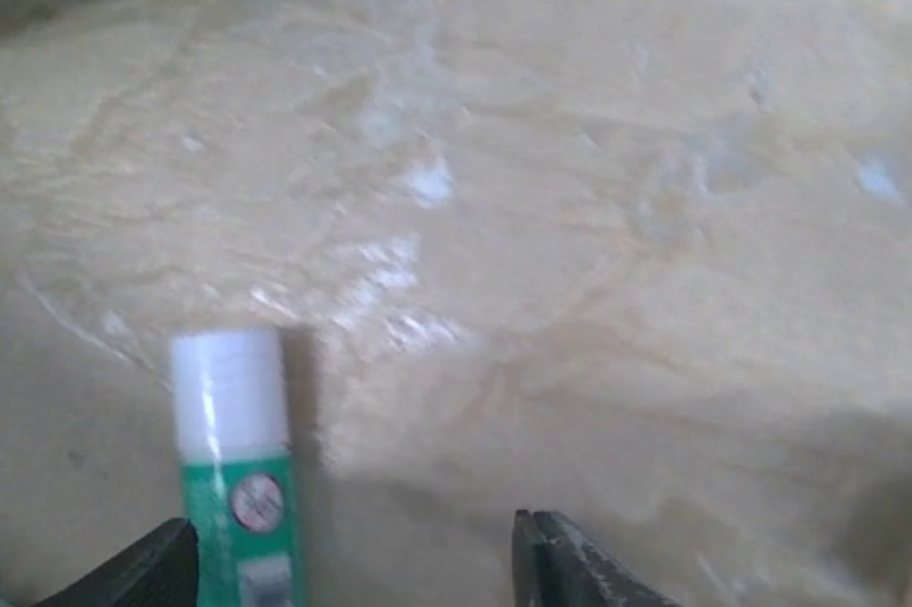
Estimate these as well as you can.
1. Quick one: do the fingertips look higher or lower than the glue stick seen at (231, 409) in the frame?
In the frame, the fingertips appear lower than the glue stick seen at (231, 409).
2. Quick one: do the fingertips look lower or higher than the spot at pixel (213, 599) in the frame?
The fingertips are higher in the frame.
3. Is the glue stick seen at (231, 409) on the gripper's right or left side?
I'd say left.
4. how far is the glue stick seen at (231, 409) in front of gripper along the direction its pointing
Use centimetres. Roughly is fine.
The glue stick seen at (231, 409): 2 cm.
